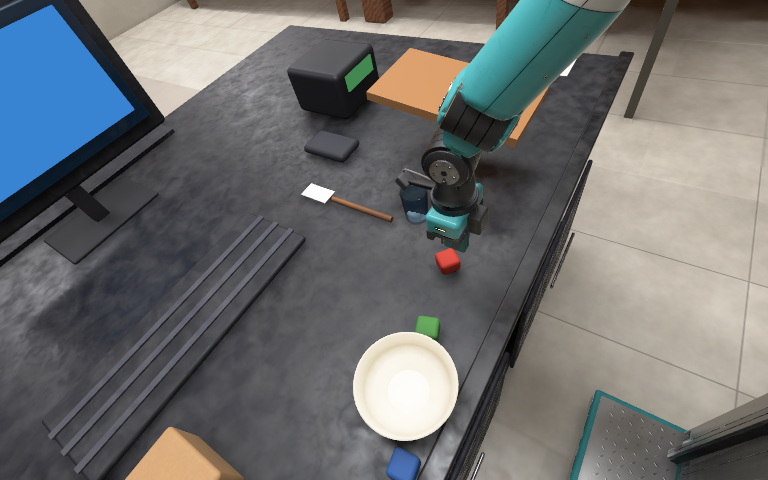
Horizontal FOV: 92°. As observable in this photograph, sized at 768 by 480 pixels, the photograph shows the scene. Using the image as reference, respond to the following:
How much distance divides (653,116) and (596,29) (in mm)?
2516

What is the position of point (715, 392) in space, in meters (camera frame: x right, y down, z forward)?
(1.191, 0.548, 1.345)

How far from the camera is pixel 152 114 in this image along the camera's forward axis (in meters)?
1.156

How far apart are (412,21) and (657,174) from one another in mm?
2715

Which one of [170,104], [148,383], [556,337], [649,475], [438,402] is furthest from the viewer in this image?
[170,104]

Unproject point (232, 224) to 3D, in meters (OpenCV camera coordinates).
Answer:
(-0.422, -0.043, 1.042)

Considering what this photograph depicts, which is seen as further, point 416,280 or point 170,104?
point 170,104

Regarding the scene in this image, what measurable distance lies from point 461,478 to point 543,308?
924mm

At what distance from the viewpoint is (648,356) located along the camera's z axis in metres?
1.457

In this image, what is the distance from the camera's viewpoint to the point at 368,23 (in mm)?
3815

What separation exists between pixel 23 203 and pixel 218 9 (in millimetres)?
5101

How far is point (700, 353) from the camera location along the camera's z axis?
1431 millimetres

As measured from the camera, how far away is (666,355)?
1.447 m

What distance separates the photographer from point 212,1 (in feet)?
17.002

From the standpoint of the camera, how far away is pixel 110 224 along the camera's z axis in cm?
112.0

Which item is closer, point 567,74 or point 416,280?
point 416,280

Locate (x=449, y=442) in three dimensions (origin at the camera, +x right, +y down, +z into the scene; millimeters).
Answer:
(107, 330, 609)

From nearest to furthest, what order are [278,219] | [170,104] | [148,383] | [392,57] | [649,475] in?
[148,383] < [278,219] < [649,475] < [392,57] < [170,104]

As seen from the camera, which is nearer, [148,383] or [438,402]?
[438,402]

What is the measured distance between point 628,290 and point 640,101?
4.684 ft

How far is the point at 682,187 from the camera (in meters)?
1.909

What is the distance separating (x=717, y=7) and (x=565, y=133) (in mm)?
3119

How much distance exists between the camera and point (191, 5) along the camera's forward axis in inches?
199.40
